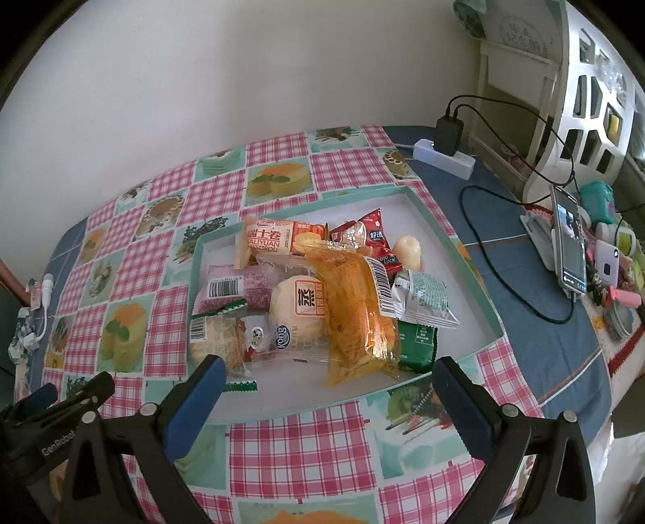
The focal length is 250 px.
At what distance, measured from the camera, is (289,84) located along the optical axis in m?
0.386

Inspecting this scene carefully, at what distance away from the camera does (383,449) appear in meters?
0.164

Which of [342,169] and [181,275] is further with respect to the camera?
[342,169]

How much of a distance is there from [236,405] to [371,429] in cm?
12.3

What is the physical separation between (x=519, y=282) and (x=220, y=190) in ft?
1.588

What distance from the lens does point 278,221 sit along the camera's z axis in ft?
0.782

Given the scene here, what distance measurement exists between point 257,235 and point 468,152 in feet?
1.565

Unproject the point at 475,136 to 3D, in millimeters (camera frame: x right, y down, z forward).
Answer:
(372, -369, 456)

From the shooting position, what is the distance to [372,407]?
0.630 ft

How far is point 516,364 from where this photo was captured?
7.50 inches

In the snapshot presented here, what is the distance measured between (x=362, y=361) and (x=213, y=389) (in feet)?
0.316

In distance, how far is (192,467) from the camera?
0.159 metres

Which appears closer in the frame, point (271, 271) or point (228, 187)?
point (271, 271)

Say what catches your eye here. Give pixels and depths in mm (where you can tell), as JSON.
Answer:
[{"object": "orange chip bag", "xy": [357, 306], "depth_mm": 165}, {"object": "shallow teal-rimmed white tray", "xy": [453, 252], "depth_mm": 247}, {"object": "stand", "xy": [546, 236]}, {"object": "red pack", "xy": [373, 238], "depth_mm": 254}, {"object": "pink pack", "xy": [238, 288], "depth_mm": 226}, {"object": "round bun", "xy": [296, 310], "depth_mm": 184}]

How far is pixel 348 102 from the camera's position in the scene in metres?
0.436

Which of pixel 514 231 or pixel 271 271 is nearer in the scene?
pixel 271 271

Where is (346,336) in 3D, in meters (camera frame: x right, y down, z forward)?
(0.013, 0.035, 0.164)

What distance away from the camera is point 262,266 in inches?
9.28
